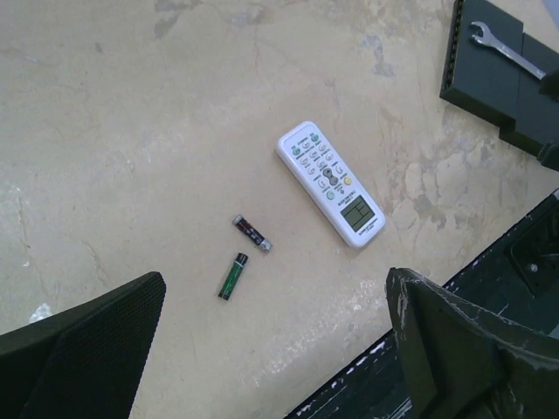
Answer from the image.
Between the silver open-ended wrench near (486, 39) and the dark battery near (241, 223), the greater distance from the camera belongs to the silver open-ended wrench.
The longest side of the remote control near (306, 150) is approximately 13.0cm.
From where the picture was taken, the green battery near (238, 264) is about 33.2cm away.
